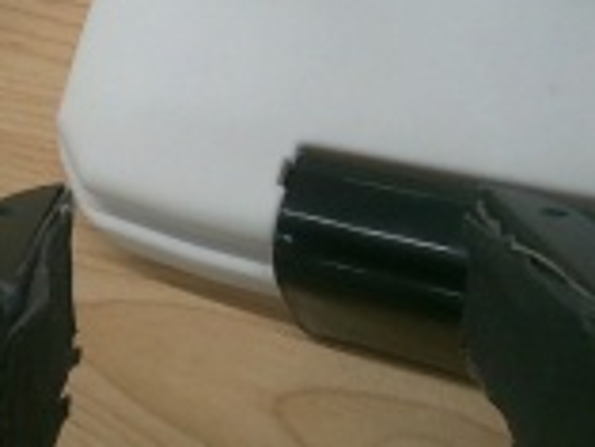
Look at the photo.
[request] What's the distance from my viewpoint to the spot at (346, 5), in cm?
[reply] The depth is 14.5 cm.
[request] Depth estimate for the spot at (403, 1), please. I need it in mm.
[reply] I'd estimate 142 mm.
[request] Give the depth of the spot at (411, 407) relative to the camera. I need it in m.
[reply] Its depth is about 0.152 m.
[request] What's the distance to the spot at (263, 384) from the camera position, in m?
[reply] 0.160 m from the camera.
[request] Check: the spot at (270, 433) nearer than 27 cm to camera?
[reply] yes
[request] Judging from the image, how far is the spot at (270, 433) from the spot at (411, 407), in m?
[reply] About 0.027 m apart.
